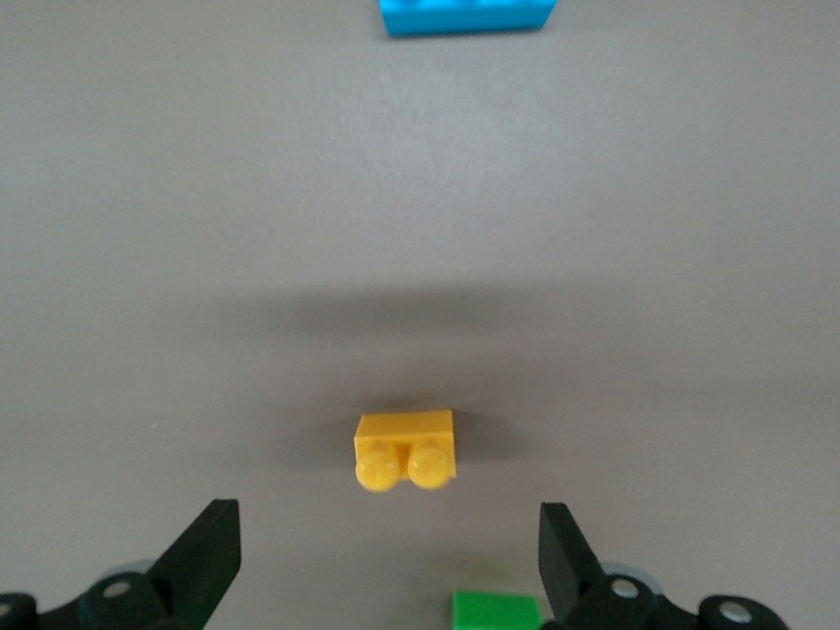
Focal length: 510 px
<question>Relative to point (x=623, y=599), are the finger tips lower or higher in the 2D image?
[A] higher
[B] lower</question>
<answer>[A] higher</answer>
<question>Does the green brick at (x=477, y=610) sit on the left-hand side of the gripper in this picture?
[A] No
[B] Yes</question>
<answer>[A] No</answer>
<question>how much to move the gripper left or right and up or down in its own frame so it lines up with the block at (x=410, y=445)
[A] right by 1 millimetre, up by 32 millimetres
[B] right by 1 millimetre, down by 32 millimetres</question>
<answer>[B] right by 1 millimetre, down by 32 millimetres</answer>
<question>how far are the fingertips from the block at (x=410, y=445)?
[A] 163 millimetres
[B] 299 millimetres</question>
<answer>[A] 163 millimetres</answer>
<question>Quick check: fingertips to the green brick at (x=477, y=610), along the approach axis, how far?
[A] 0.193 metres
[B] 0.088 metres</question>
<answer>[A] 0.193 metres</answer>
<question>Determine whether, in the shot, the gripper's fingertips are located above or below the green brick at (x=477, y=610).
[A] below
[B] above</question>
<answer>[B] above</answer>
